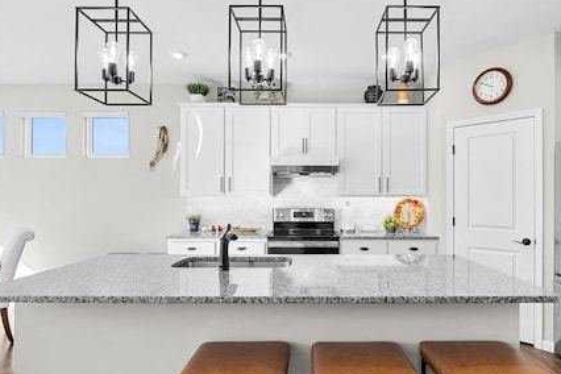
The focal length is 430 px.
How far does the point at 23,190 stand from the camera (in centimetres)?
540

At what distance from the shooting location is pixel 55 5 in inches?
130

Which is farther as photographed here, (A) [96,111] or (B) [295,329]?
(A) [96,111]

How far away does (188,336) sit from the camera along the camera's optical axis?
2.04 metres

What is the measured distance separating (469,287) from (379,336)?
487mm

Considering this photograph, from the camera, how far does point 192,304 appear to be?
205cm

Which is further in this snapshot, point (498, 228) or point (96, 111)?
point (96, 111)

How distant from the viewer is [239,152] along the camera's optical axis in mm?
4808

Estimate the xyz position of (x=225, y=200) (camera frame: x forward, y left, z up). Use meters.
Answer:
(5.16, 0.64, -0.17)

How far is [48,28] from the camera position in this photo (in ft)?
12.2

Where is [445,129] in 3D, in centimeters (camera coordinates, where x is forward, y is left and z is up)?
(422, -165, 57)

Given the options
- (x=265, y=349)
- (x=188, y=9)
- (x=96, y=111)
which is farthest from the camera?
(x=96, y=111)

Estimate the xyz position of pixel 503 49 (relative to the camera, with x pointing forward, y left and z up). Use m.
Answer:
(3.81, -2.01, 1.23)

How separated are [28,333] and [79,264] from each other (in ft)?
1.78

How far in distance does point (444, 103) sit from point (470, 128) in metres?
0.40

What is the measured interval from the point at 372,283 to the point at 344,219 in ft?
10.3

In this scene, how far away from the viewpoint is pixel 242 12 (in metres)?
3.24

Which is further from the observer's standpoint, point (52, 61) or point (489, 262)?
point (52, 61)

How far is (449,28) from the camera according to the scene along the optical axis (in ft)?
11.4

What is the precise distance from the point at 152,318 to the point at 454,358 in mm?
1367

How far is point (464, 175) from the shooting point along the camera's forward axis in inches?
159

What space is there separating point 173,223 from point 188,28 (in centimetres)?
238

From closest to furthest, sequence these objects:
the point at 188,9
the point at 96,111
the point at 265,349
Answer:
the point at 265,349 → the point at 188,9 → the point at 96,111
